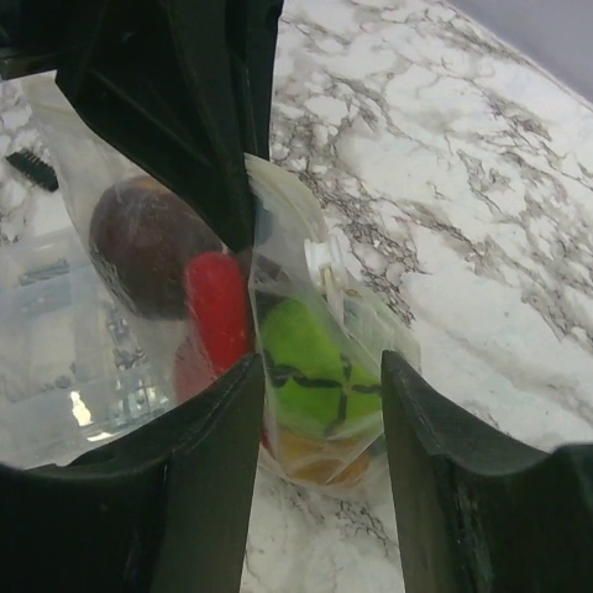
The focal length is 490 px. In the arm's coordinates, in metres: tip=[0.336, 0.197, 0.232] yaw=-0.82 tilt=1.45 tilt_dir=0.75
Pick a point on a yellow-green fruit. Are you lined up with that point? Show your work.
Yellow-green fruit: at (325, 392)
Going straight down, the gripper lands at: (330, 460)
Gap right in the image ≈ -0.001 m
Gap up in the image ≈ 0.018 m
Image right, in the arm's axes = (cos(yaw), sin(yaw)) = (cos(-0.82), sin(-0.82)) = (0.682, -0.731)
Image up, in the arm's axes = (-sin(yaw), cos(yaw)) = (0.731, 0.682)
Move = gap right · image right + gap up · image up = -0.001 · (0.682, -0.731) + 0.018 · (0.731, 0.682) = (0.012, 0.013) m
New position = tip + move = (0.336, 0.197) + (0.012, 0.013) = (0.348, 0.210) m
Distance to move = √(0.012² + 0.013²) = 0.018 m
Lined up (within 0.02 m)? 0.018 < 0.02, so yes
